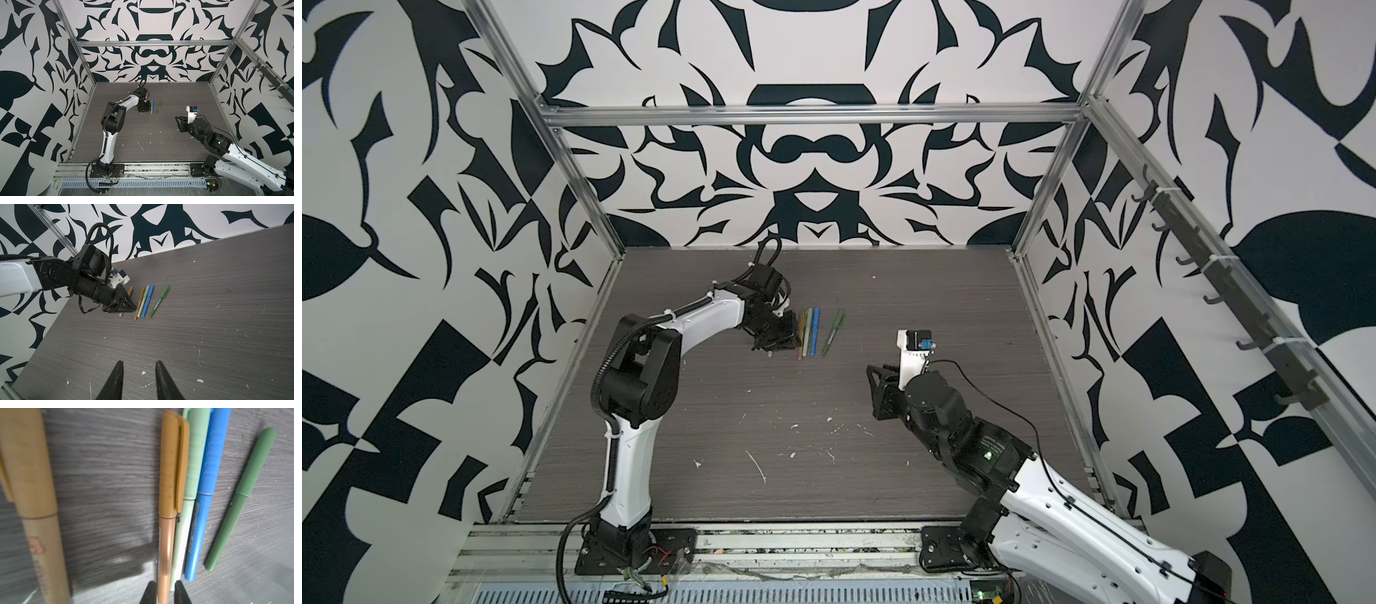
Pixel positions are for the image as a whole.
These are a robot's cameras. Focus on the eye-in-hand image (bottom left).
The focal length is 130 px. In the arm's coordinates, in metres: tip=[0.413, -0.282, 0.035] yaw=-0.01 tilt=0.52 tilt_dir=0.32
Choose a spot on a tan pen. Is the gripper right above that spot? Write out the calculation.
Tan pen: pixel (36, 526)
Where the gripper would land: (157, 580)
Offset right in the image ≈ -0.060 m
Offset up in the image ≈ 0.056 m
Image right, in the arm's axes = (cos(yaw), sin(yaw)) = (cos(-0.01), sin(-0.01)) = (1.000, -0.010)
Image up, in the arm's axes = (-sin(yaw), cos(yaw)) = (0.010, 1.000)
Move = offset right × image right + offset up × image up = -0.060 × (1.000, -0.010) + 0.056 × (0.010, 1.000) = (-0.059, 0.057) m
New position = tip + move = (0.413, -0.282) + (-0.059, 0.057) = (0.354, -0.225) m
Distance to move = √((-0.059)² + 0.057²) = 0.082 m
Lined up (within 0.02 m)? 0.082 ≥ 0.02, so no
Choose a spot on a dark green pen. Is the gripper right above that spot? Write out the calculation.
Dark green pen: pixel (231, 518)
Where the gripper would land: (157, 580)
Offset right in the image ≈ 0.080 m
Offset up in the image ≈ 0.038 m
Image right, in the arm's axes = (cos(yaw), sin(yaw)) = (cos(-0.01), sin(-0.01)) = (1.000, -0.010)
Image up, in the arm's axes = (-sin(yaw), cos(yaw)) = (0.010, 1.000)
Move = offset right × image right + offset up × image up = 0.080 × (1.000, -0.010) + 0.038 × (0.010, 1.000) = (0.080, 0.037) m
New position = tip + move = (0.413, -0.282) + (0.080, 0.037) = (0.493, -0.245) m
Distance to move = √(0.080² + 0.037²) = 0.088 m
Lined up (within 0.02 m)? 0.088 ≥ 0.02, so no
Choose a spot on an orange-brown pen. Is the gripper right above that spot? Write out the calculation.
Orange-brown pen: pixel (166, 535)
Where the gripper would land: (157, 580)
Offset right in the image ≈ 0.006 m
Offset up in the image ≈ 0.037 m
Image right, in the arm's axes = (cos(yaw), sin(yaw)) = (cos(-0.01), sin(-0.01)) = (1.000, -0.010)
Image up, in the arm's axes = (-sin(yaw), cos(yaw)) = (0.010, 1.000)
Move = offset right × image right + offset up × image up = 0.006 × (1.000, -0.010) + 0.037 × (0.010, 1.000) = (0.006, 0.037) m
New position = tip + move = (0.413, -0.282) + (0.006, 0.037) = (0.419, -0.245) m
Distance to move = √(0.006² + 0.037²) = 0.037 m
Lined up (within 0.02 m)? 0.037 ≥ 0.02, so no
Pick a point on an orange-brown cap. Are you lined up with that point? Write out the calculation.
Orange-brown cap: pixel (171, 462)
Where the gripper would land: (157, 580)
Offset right in the image ≈ 0.007 m
Offset up in the image ≈ 0.083 m
Image right, in the arm's axes = (cos(yaw), sin(yaw)) = (cos(-0.01), sin(-0.01)) = (1.000, -0.010)
Image up, in the arm's axes = (-sin(yaw), cos(yaw)) = (0.010, 1.000)
Move = offset right × image right + offset up × image up = 0.007 × (1.000, -0.010) + 0.083 × (0.010, 1.000) = (0.008, 0.083) m
New position = tip + move = (0.413, -0.282) + (0.008, 0.083) = (0.421, -0.199) m
Distance to move = √(0.008² + 0.083²) = 0.083 m
Lined up (within 0.02 m)? 0.083 ≥ 0.02, so no
